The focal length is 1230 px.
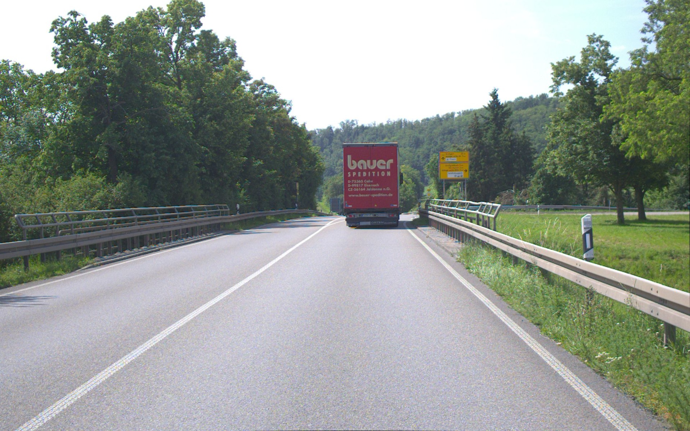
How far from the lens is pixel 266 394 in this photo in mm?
9408

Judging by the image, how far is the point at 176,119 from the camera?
6249cm

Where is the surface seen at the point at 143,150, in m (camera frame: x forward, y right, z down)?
(62.25, -10.05, -3.06)

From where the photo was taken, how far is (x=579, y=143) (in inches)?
3077

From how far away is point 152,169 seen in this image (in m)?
59.2

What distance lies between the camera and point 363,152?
56.3m

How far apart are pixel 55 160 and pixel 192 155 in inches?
254

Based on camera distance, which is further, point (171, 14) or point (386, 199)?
point (171, 14)

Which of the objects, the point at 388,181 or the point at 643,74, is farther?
the point at 643,74

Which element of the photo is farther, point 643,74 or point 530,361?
point 643,74

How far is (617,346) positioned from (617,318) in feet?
6.80

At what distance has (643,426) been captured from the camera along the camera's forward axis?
323 inches

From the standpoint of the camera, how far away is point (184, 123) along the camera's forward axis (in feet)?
196

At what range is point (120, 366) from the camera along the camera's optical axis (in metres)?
11.1

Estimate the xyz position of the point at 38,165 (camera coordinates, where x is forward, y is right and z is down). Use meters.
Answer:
(59.42, -14.68, -2.22)

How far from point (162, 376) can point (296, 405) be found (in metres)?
1.80

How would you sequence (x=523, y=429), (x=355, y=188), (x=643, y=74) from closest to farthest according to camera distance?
(x=523, y=429)
(x=355, y=188)
(x=643, y=74)

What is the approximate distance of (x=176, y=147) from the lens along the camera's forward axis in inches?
2294

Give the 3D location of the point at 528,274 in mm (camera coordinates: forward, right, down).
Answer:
(20691, 3121, 1063)

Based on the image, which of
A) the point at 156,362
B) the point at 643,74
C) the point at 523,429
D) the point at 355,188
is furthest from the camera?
the point at 643,74

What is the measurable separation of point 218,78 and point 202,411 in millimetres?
62203

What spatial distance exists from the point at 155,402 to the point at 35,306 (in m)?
9.38

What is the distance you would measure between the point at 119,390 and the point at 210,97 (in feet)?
192
